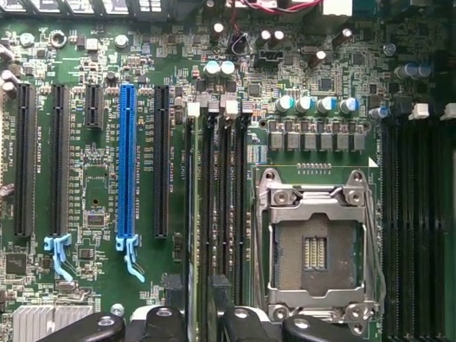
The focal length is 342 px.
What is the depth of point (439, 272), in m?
0.212
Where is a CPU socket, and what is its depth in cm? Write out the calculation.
Location: (316, 243)
Edge pixels: (268, 255), (369, 247)
Apparent size = sqrt((369 - 268)^2 + (255 - 247)^2) = 101 px
True size: about 6.3 cm
Depth = focal length * true size / apparent size = 342 * 6.3 / 101 = 21.3 cm
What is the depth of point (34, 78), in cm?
21.1
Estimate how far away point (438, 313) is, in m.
0.210
